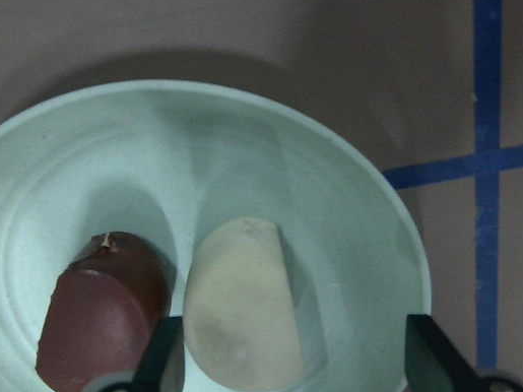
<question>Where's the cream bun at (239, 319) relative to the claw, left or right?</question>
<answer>left</answer>
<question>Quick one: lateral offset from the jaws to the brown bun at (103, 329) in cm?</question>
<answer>6.6 to the left</answer>
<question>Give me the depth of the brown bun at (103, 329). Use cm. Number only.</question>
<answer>16.5</answer>
